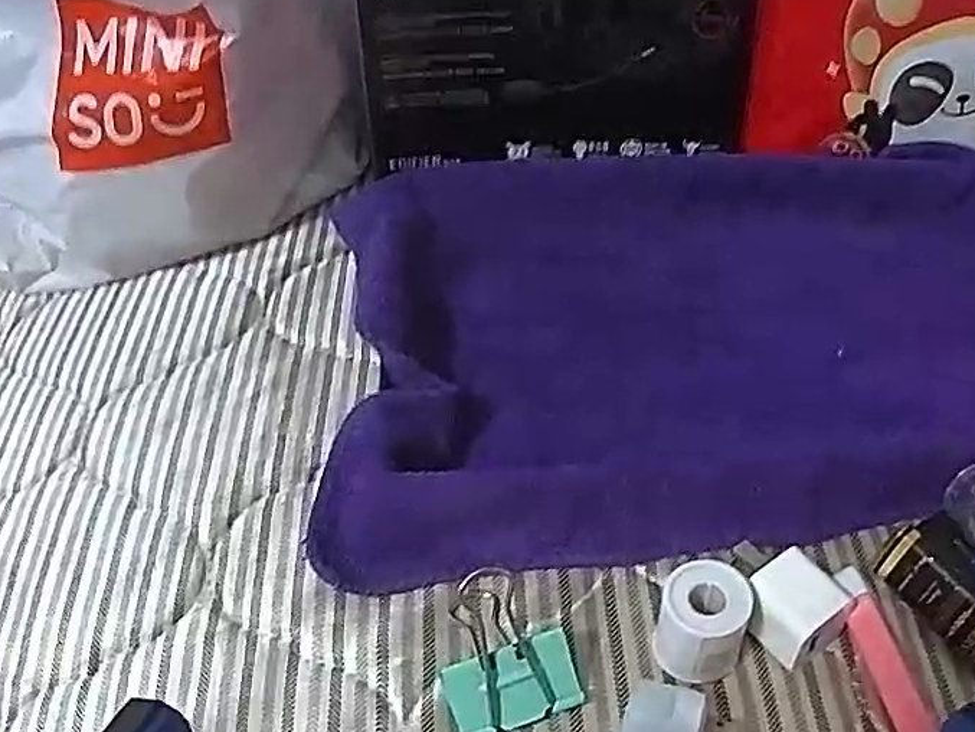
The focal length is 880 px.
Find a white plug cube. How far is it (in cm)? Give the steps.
Location: (804, 605)
Opposite edges: (755, 637), (826, 574)
Size in pixels = sqrt((826 - 755)^2 + (637 - 574)^2) = 95 px
Real size ≈ 3.1 cm
Depth = focal length * real size / size in pixels = 880 * 3.1 / 95 = 28.7 cm
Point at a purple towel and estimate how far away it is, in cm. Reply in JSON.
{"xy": [725, 332], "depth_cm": 39.1}
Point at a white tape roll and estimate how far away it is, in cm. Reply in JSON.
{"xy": [706, 616], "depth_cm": 27.9}
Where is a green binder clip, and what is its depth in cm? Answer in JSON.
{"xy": [511, 689], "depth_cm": 26.8}
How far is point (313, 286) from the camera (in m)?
0.423
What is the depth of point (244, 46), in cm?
33.8
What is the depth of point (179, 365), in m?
0.386
